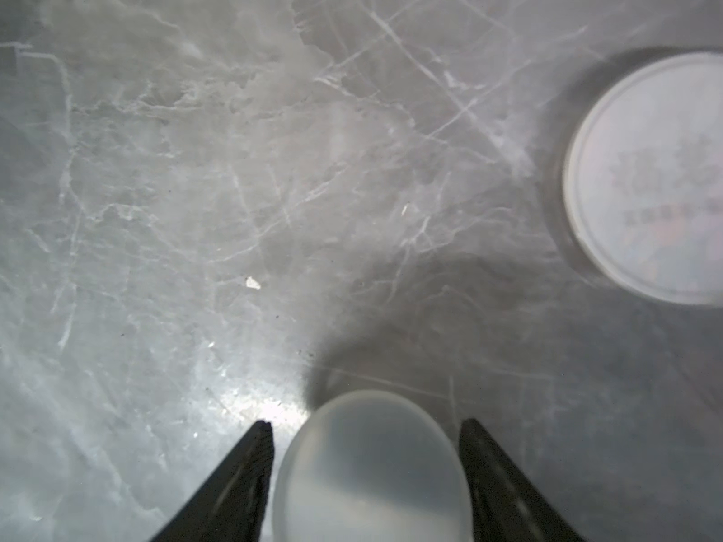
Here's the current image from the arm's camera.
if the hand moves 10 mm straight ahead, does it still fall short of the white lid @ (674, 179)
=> Yes.
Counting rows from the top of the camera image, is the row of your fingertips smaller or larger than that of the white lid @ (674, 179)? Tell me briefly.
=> The row number is larger for the fingertips.
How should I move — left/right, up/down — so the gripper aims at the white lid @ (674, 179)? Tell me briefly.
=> Correction is 96 mm to the right and 68 mm up.
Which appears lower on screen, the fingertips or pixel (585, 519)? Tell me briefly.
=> In the picture, pixel (585, 519) appears lower than the fingertips.
